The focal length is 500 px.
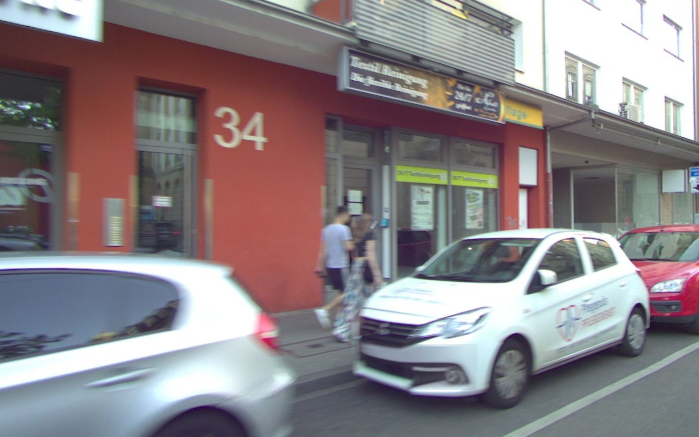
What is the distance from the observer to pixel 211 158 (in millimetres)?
7327

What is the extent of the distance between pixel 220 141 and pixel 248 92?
0.88 meters

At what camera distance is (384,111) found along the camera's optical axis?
9303 millimetres

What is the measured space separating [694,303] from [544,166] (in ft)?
22.4

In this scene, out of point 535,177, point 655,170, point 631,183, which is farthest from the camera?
point 631,183

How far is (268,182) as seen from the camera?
25.9ft

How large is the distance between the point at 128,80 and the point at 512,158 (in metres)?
8.46

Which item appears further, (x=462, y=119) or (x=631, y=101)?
(x=631, y=101)

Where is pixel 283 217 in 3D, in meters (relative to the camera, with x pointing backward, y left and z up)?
(-8.07, 1.04, 0.01)

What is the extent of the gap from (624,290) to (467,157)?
7.85 metres

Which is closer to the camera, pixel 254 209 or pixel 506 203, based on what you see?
pixel 254 209

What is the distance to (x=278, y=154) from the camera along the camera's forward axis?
798cm

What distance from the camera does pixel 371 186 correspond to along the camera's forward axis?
996cm

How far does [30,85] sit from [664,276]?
9.60 metres

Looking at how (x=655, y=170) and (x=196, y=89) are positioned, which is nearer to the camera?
(x=196, y=89)

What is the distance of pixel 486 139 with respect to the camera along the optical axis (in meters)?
11.5

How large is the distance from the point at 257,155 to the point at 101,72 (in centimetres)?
228

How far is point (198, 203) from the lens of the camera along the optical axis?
755 centimetres

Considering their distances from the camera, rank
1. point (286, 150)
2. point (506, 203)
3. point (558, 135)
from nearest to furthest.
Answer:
point (286, 150)
point (506, 203)
point (558, 135)

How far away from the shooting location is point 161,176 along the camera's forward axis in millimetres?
9817

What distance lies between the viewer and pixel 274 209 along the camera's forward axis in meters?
7.98

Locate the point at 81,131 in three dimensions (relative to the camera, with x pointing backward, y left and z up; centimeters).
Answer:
(-635, 325, 102)

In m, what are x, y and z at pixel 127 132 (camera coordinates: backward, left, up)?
(-6.70, 2.85, 1.07)
